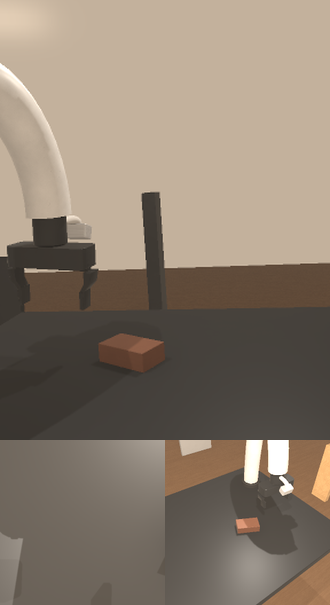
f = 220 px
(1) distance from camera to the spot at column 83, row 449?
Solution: 0.173 m or so.
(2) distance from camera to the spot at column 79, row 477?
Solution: 0.178 m or so.
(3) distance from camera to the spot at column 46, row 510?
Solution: 0.185 m or so.
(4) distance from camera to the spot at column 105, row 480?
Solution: 0.177 m or so.
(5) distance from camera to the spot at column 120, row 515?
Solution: 0.181 m or so.
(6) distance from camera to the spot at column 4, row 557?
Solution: 0.196 m or so.
